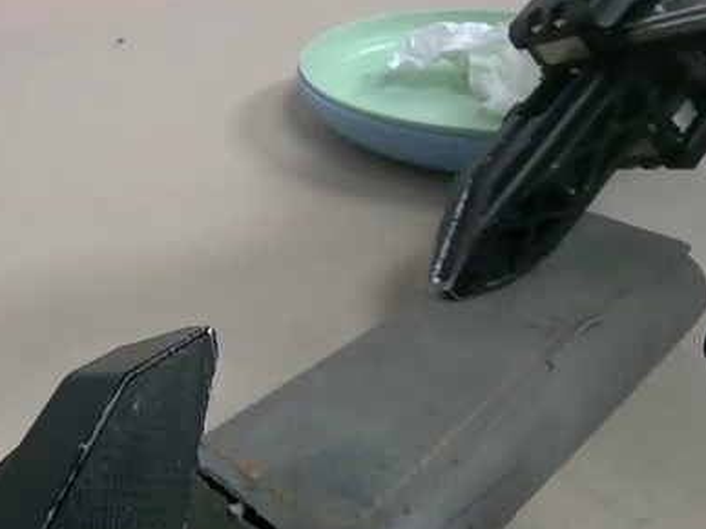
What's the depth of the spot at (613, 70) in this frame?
I'd say 7.5 inches.
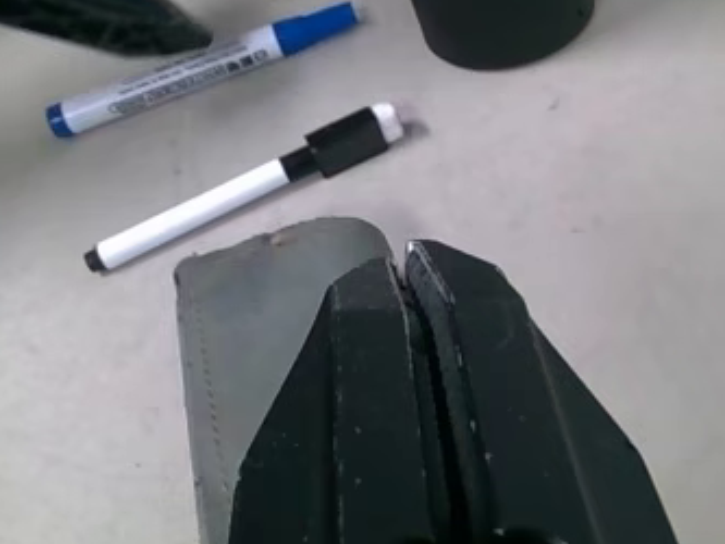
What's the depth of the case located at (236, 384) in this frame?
I'd say 7.6 inches.
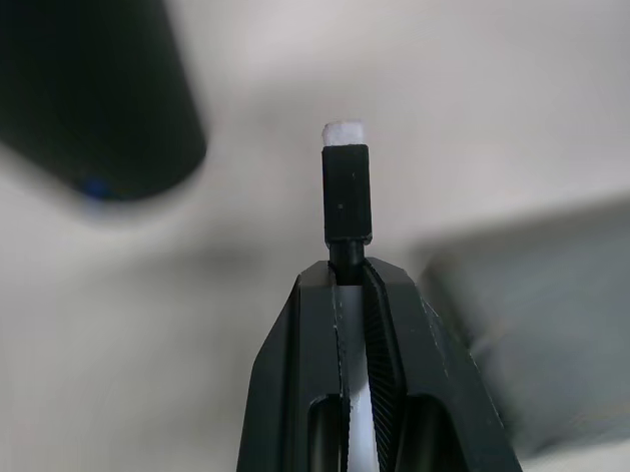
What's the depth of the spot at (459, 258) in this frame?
I'd say 5.5 inches.
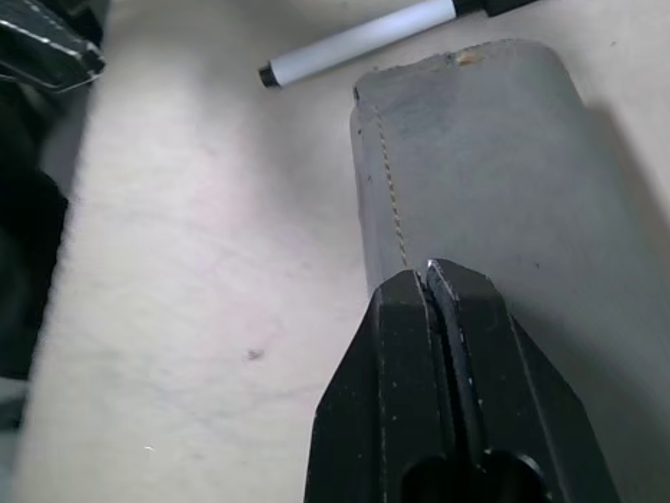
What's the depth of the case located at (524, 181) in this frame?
I'd say 4.6 inches.
